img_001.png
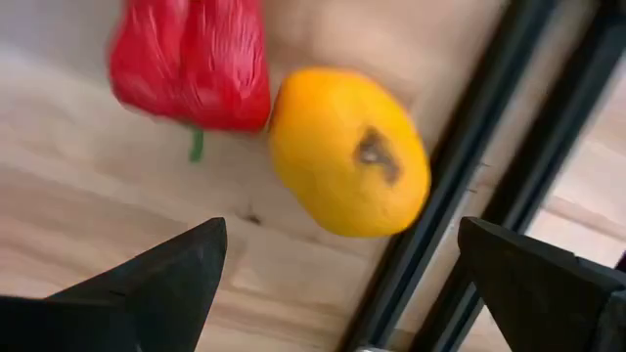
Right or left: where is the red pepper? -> left
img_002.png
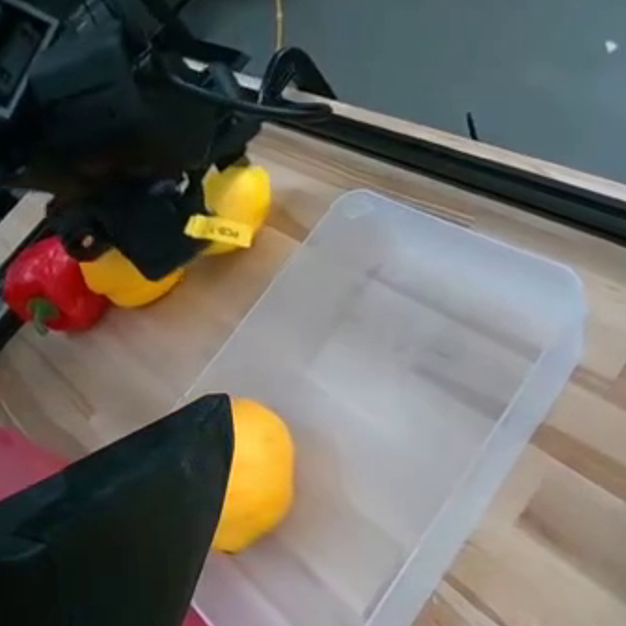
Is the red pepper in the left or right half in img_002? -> left
